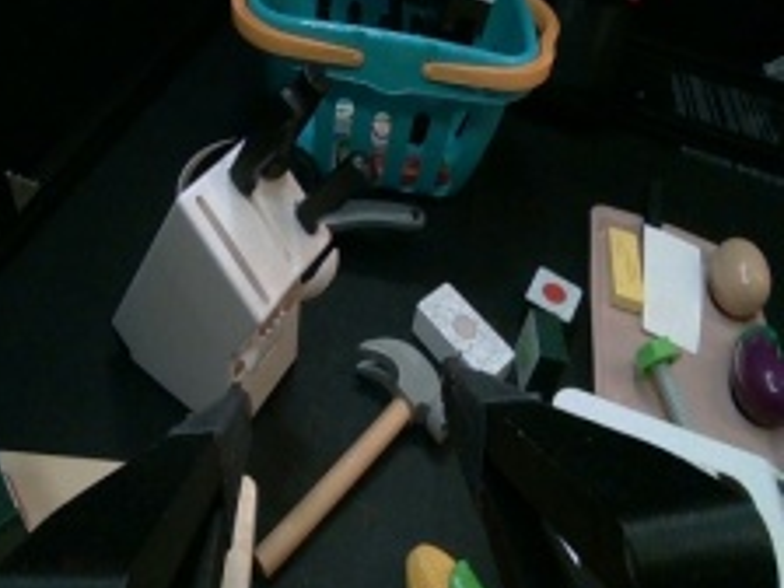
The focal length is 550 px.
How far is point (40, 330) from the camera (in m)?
0.38
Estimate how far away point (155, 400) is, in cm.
36.2
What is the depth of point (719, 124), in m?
0.65
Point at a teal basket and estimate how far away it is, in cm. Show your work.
Location: (425, 113)
Edges: (236, 18), (519, 95)
Apparent size = √((519 − 236)² + (95 − 18)²) = 293 px
True size ≈ 21.9 cm
Distance = focal length × true size / apparent size = 550 × 21.9 / 293 = 41.1 cm
